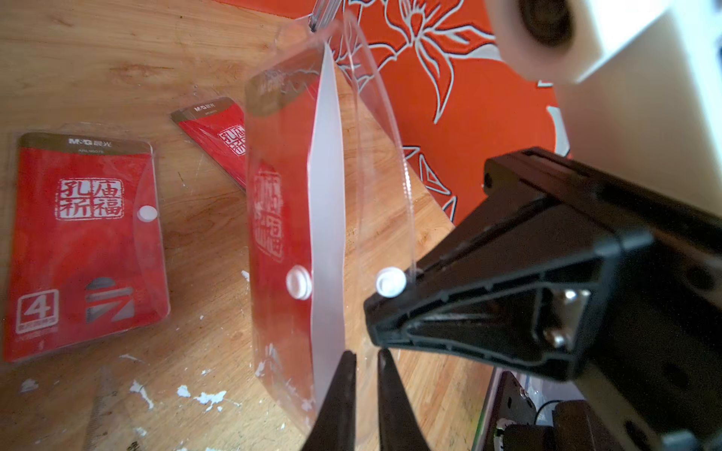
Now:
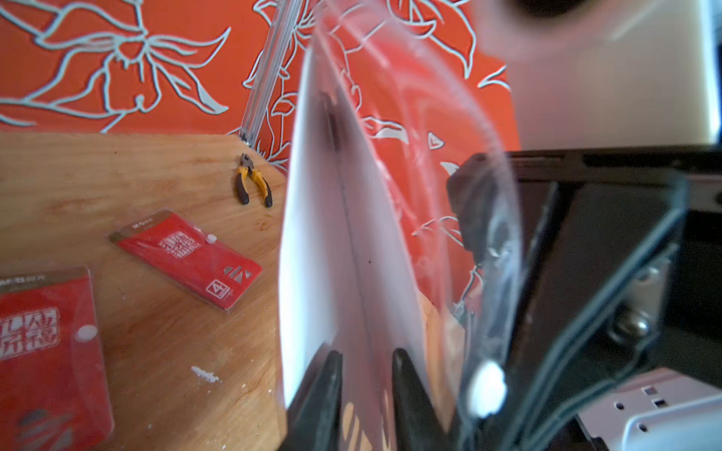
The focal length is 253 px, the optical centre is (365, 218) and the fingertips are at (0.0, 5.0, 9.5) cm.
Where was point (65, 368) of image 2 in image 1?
[128, 242]
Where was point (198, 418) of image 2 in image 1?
[244, 322]
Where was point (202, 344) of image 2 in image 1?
[253, 250]
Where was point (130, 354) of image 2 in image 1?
[187, 243]
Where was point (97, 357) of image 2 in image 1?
[157, 240]
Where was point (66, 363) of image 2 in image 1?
[128, 239]
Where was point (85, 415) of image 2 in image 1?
[145, 293]
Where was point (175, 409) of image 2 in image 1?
[224, 307]
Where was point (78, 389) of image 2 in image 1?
[138, 267]
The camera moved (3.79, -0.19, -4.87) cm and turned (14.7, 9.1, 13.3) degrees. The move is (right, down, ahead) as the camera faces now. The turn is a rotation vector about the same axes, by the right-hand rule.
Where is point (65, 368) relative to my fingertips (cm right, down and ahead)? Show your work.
Match in image 1: (128, 242)
Lens distortion: small, but non-square pixels can throw off triangulation
Depth ≈ 20.0 cm
Right of the camera ≈ -23.7 cm
Down from the camera ≈ 11.1 cm
Offset = (right, down, depth) − fingertips = (-23.7, 11.1, 20.0) − (0.0, 5.0, 9.5) = (-23.7, 6.1, 10.5) cm
Would the fingertips close on that exact spot? no
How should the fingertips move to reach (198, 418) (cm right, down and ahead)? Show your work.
Match in image 1: (244, 322)
Lens distortion: small, but non-square pixels can throw off triangulation
Depth ≈ 22.6 cm
Right of the camera ≈ -14.9 cm
Down from the camera ≈ 16.8 cm
Offset = (right, down, depth) − fingertips = (-14.9, 16.8, 22.6) − (0.0, 5.0, 9.5) = (-14.9, 11.8, 13.1) cm
Would the fingertips close on that exact spot? no
